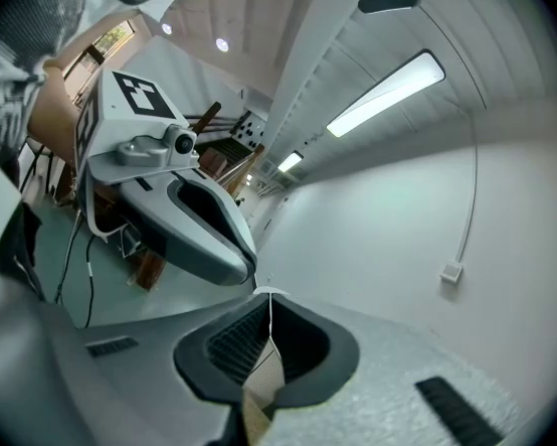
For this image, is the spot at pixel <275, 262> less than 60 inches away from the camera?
No.
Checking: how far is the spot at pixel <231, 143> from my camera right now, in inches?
182.3
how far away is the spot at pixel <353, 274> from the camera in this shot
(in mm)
1019
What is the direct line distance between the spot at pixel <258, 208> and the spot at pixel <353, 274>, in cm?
487.5
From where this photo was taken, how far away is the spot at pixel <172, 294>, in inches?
47.4
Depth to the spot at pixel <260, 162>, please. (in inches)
163.8
